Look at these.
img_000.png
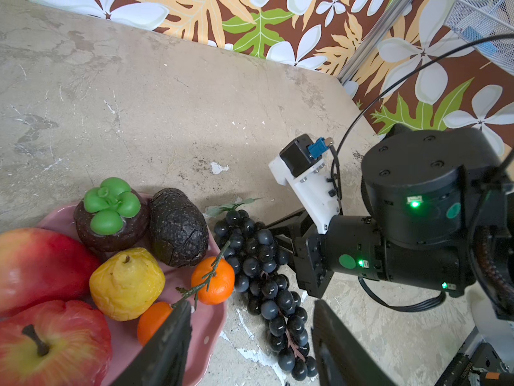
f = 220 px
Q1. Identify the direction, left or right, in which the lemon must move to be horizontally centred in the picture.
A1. Right

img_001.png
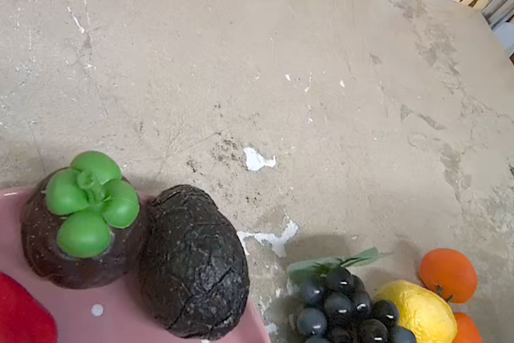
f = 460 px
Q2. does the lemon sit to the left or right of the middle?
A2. Right

